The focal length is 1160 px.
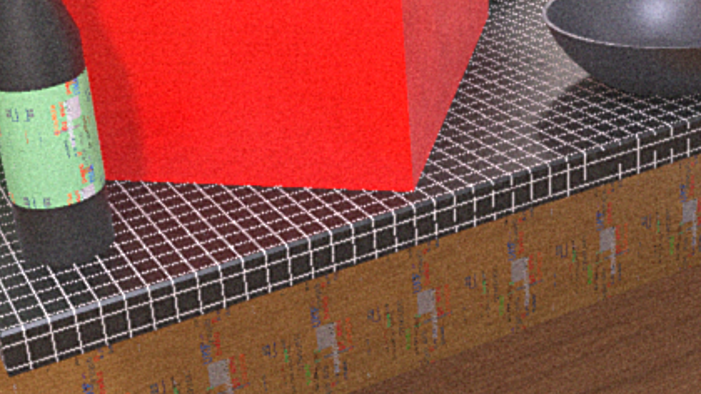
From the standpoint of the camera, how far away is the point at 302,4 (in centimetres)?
72.2

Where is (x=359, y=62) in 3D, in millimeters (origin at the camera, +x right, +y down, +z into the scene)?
(6, -85, 731)

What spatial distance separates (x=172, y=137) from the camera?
0.788m

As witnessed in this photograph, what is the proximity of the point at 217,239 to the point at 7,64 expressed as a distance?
170 mm

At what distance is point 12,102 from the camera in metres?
0.658

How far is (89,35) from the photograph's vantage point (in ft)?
2.520

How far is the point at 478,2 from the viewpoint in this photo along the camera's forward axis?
1.024 metres

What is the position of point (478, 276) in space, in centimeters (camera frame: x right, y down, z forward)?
(20.1, 12.4, 186.5)

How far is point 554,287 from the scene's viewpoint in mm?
1954

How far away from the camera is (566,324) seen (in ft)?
6.414

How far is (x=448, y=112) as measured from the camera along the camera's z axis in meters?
0.881

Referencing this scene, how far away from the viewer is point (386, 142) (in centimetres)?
75.2

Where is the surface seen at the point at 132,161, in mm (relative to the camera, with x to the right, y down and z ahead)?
(-153, -25, 804)
